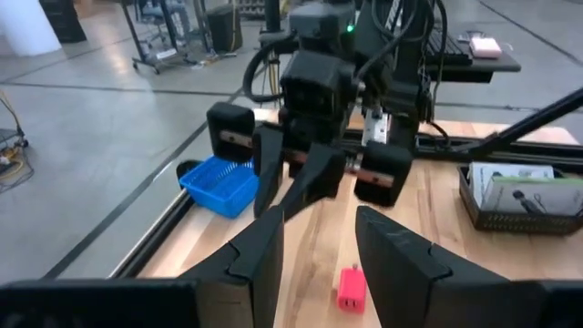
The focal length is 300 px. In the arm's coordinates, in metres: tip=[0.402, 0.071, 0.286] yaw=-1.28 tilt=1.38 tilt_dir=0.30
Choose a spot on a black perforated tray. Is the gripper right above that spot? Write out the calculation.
Black perforated tray: at (490, 221)
Spot straight below the gripper: below the picture
Offset right in the picture ≈ 0.266 m
Offset up in the picture ≈ 0.244 m
Picture right, in the arm's axes = (cos(yaw), sin(yaw)) = (cos(-1.28), sin(-1.28)) = (0.287, -0.958)
Picture up, in the arm's axes = (-sin(yaw), cos(yaw)) = (0.958, 0.287)
Move = offset right × picture right + offset up × picture up = 0.266 × (0.287, -0.958) + 0.244 × (0.958, 0.287) = (0.310, -0.185) m
Target = tip + move = (0.402, 0.071) + (0.310, -0.185) = (0.712, -0.114) m
Length of the move = √(0.310² + (-0.185)²) = 0.361 m
Lined up (within 0.02 m)? 0.361 ≥ 0.02, so no
